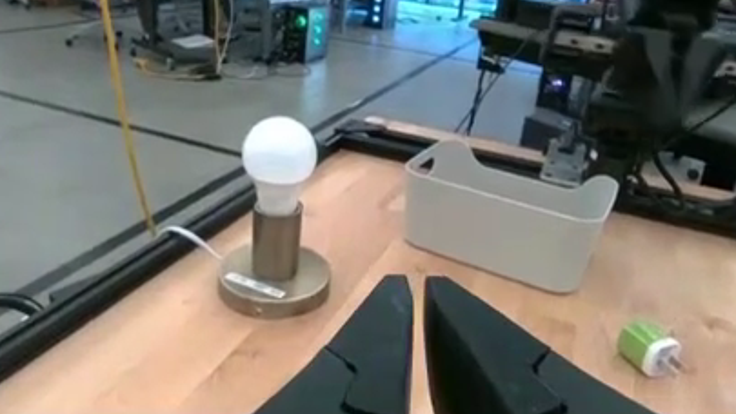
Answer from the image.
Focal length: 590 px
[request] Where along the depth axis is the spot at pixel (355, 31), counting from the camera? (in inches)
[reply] That's 227.6 inches.
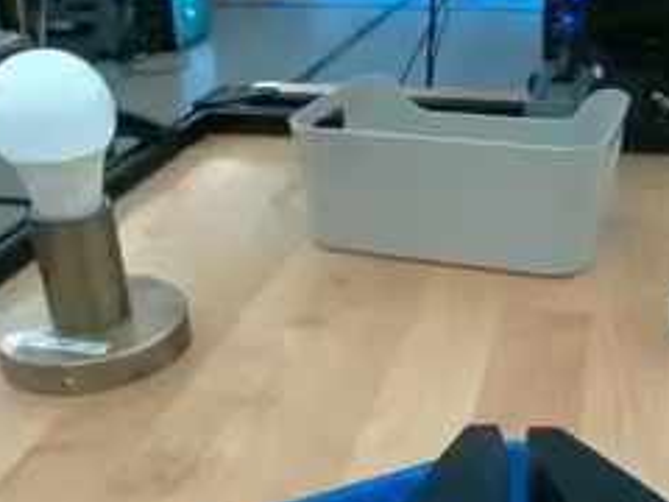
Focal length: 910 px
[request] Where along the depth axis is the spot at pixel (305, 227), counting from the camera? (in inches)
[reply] That's 24.6 inches.
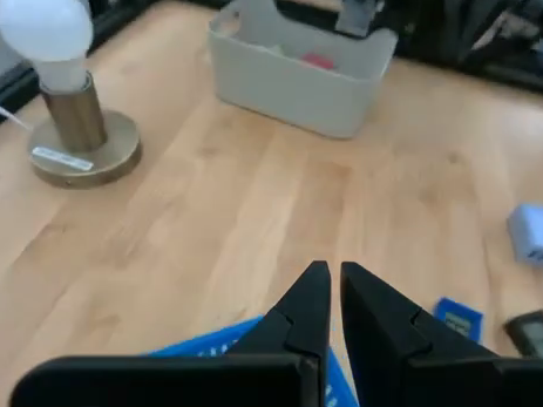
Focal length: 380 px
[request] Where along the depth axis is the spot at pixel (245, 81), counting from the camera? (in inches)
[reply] That's 16.8 inches.
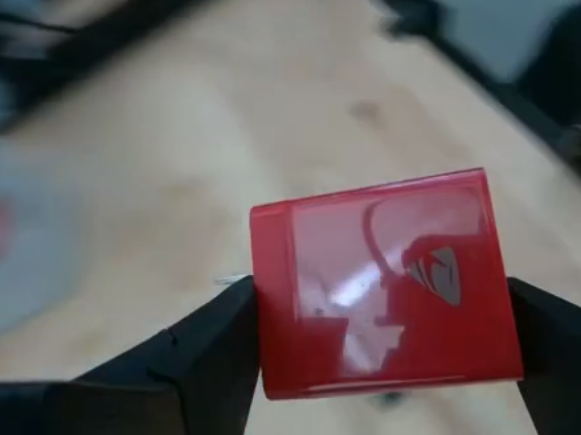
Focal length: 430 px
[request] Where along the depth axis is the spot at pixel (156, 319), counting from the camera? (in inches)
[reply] That's 14.0 inches.
